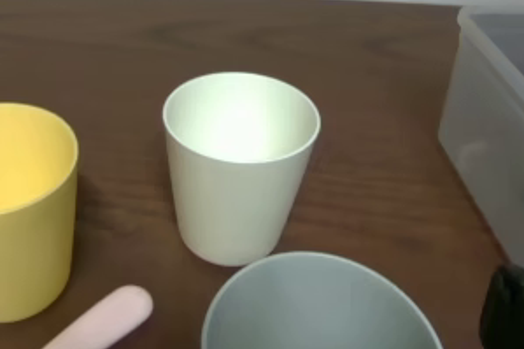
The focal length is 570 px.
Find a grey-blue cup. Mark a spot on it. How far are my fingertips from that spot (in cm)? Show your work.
Where the fingertips would meet: pixel (194, 299), depth ≈ 9.5 cm
Grey-blue cup: pixel (319, 341), depth ≈ 21.9 cm
Ahead = object depth − fingertip depth = 21.9 − 9.5 = 12.4 cm
Right of the fingertips ≈ 4.7 cm
Down from the fingertips ≈ 6.0 cm
Total distance = √(ahead² + right² + down²) = √(12.4² + 4.7² + 6.0²) = 14.6 cm
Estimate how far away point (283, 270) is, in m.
0.206
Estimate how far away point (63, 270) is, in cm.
27.8
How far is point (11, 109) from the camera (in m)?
0.275
